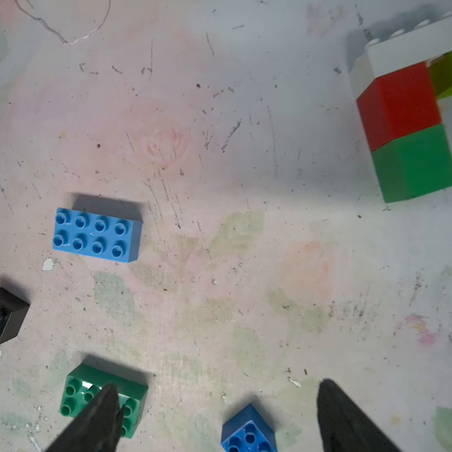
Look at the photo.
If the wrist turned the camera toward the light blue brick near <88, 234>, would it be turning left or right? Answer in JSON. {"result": "left"}
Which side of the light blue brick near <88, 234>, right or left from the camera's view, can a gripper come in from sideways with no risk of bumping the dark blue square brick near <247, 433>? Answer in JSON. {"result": "left"}
